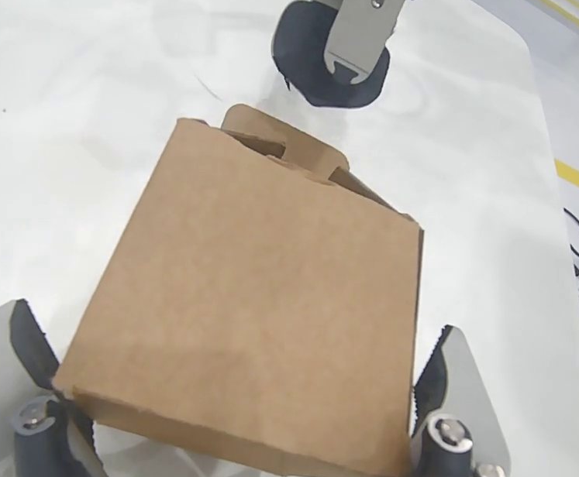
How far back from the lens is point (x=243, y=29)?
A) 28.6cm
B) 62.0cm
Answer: A) 28.6cm
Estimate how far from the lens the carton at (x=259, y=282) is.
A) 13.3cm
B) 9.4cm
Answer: B) 9.4cm
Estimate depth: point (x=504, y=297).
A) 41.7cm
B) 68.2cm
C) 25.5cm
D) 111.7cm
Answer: C) 25.5cm
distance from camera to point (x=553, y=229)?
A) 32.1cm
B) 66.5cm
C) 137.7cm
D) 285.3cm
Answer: A) 32.1cm
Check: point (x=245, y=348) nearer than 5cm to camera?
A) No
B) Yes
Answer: A) No
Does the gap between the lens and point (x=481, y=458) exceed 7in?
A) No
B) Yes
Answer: A) No
